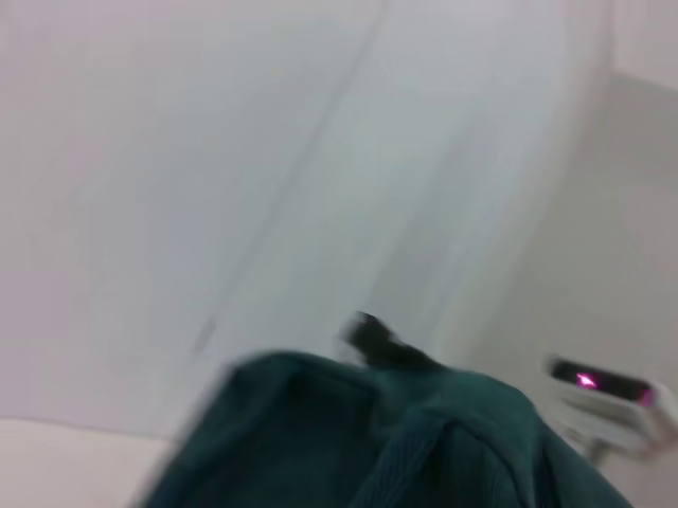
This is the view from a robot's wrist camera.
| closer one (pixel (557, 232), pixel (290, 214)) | pixel (290, 214) |
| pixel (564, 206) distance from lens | 1.60 metres |
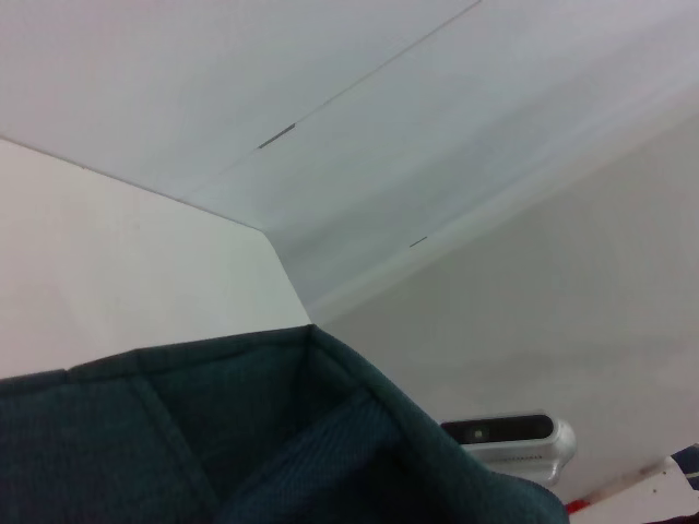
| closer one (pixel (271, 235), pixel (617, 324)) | pixel (271, 235) |
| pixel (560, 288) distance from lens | 1.49 metres |
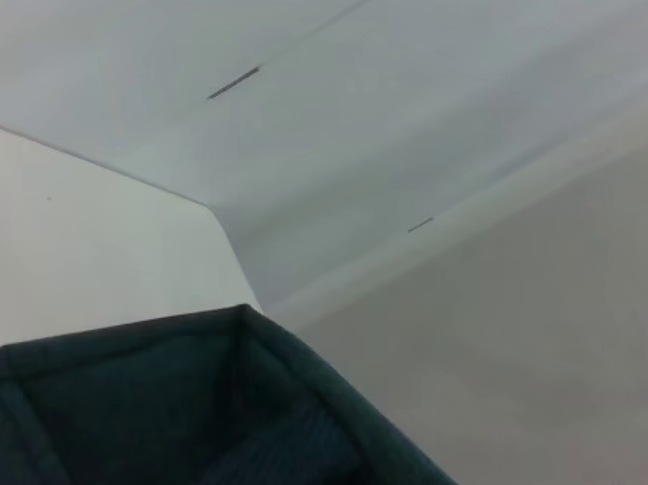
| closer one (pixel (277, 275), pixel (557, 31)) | pixel (557, 31) |
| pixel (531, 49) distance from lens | 0.85 metres |
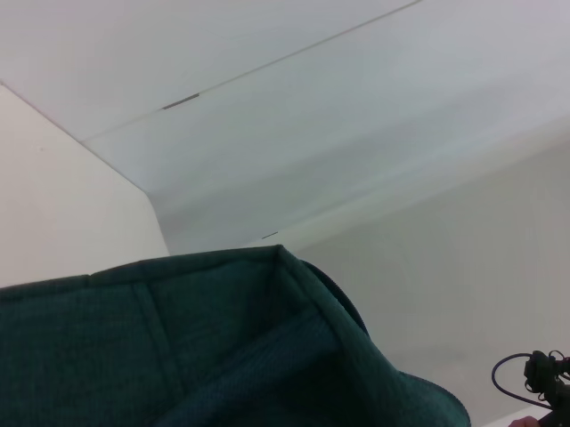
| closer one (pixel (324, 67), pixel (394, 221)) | pixel (324, 67) |
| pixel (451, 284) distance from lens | 1.48 metres |
